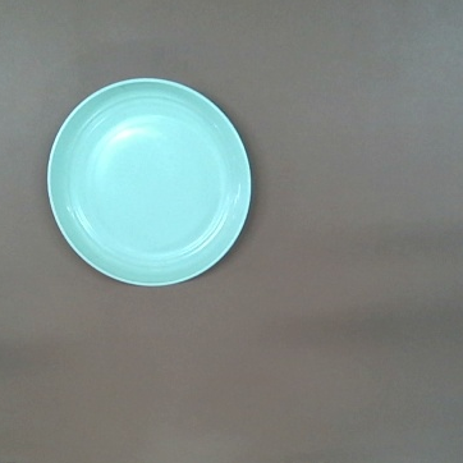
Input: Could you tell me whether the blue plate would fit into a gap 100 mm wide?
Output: no
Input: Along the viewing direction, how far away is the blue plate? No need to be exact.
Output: 497 mm
